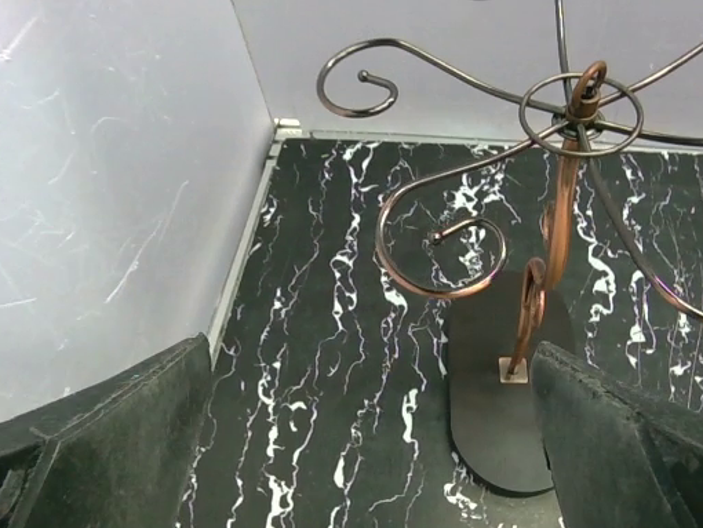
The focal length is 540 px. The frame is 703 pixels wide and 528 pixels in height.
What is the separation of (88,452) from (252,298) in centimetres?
51.6

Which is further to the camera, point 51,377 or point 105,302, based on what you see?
point 105,302

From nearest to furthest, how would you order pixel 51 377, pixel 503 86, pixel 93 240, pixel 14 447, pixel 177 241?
pixel 14 447 < pixel 51 377 < pixel 93 240 < pixel 177 241 < pixel 503 86

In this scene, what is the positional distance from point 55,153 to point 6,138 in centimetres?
4.1

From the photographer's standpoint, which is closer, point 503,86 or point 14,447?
point 14,447

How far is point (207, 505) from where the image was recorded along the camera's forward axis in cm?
48.3

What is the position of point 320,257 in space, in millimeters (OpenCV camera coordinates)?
(-35, -7, 618)

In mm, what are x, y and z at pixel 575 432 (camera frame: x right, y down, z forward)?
(48, 36, 111)

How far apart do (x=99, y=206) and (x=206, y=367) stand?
33.3 centimetres

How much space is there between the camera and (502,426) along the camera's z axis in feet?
1.538

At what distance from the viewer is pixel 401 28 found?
615mm

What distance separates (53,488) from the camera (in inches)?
3.06

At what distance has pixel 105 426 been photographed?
92mm

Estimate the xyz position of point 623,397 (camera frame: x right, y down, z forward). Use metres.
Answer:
(0.050, 0.024, 0.096)

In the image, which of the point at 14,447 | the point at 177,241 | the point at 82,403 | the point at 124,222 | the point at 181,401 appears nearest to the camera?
the point at 14,447

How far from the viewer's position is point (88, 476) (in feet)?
0.287

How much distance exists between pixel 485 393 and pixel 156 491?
0.416 meters

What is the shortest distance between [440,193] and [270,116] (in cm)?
27.1

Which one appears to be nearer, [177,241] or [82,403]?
[82,403]

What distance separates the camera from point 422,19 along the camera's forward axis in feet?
1.978

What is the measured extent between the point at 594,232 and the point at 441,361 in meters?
0.234

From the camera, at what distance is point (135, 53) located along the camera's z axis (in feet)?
1.509

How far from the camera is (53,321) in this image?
15.39 inches
